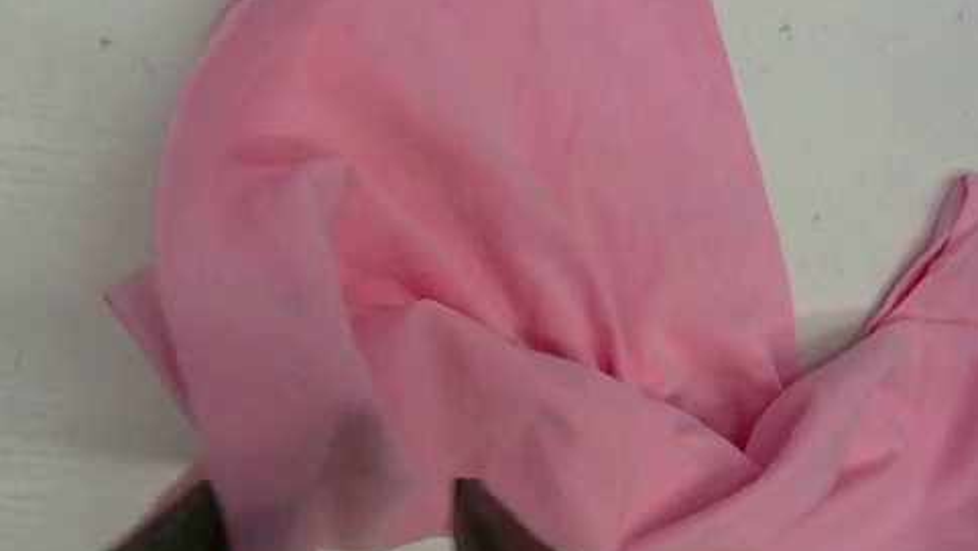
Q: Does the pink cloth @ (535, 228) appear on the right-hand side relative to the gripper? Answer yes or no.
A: yes
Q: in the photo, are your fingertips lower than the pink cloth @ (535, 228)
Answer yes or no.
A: yes
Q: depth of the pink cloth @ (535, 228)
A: 0.253 m
